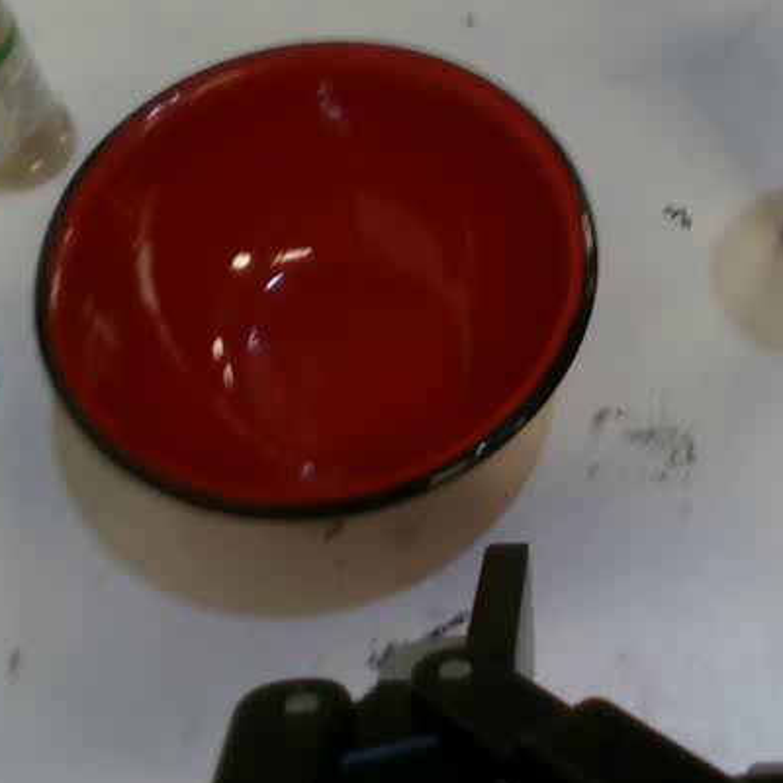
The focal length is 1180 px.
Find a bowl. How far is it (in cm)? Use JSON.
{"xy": [314, 284], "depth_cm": 39.5}
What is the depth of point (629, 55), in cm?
44.7
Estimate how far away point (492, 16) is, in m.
0.46
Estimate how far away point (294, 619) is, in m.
0.35
